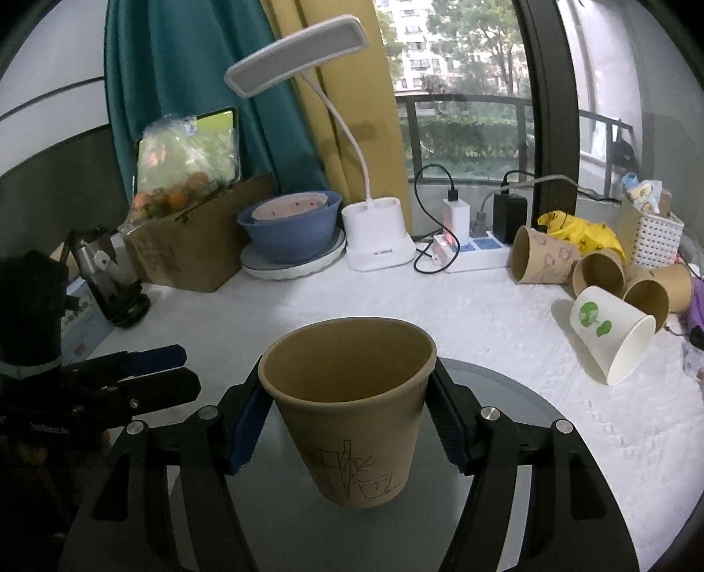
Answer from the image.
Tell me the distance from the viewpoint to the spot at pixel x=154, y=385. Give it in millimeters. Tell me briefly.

Along the camera's viewing axis, the spot at pixel x=154, y=385 is 105 mm out.

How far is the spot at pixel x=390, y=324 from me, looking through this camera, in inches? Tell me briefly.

Measured from the camera, the spot at pixel x=390, y=324 is 4.9 in away.

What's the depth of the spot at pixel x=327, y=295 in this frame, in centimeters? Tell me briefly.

The range from the camera to the spot at pixel x=327, y=295 is 34.8 cm.

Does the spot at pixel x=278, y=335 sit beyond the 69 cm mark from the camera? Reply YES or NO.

NO

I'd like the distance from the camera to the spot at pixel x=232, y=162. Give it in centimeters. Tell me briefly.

The z-distance from the camera to the spot at pixel x=232, y=162 is 42.5 cm.

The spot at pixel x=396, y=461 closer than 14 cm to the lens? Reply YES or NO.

YES

